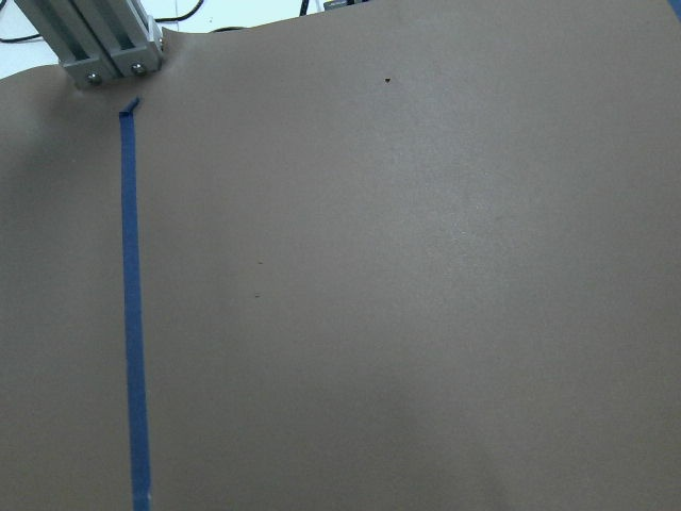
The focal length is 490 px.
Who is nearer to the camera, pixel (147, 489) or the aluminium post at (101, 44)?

I'd say pixel (147, 489).

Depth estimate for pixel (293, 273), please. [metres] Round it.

Approximately 0.30 m.

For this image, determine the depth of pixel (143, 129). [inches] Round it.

Approximately 14 in.

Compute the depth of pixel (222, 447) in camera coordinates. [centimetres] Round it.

Approximately 26 cm.

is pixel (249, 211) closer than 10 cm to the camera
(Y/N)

N.

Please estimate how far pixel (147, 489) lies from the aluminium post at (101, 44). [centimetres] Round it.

About 29 cm.

